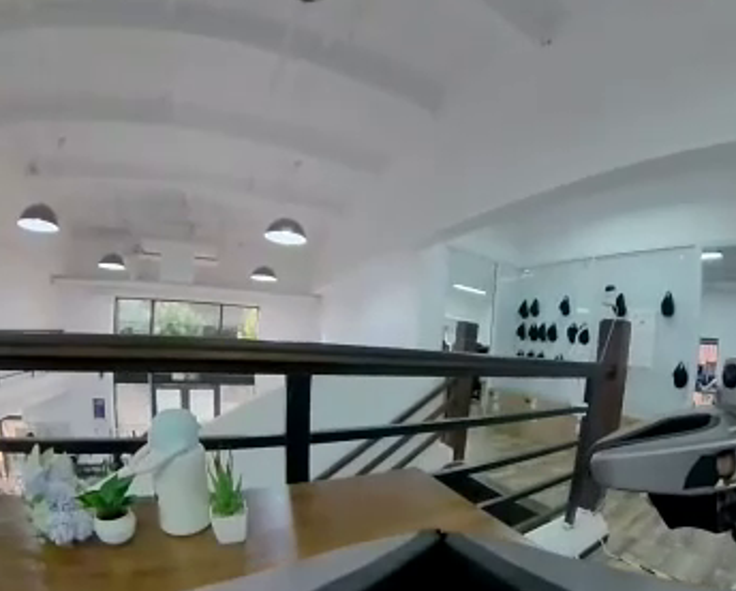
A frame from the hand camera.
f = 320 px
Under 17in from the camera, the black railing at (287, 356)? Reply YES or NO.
NO

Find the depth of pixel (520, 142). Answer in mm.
2314mm

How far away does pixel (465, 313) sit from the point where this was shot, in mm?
4257mm

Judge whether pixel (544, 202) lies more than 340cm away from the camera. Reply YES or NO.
NO

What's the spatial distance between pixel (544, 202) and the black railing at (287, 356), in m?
2.247m

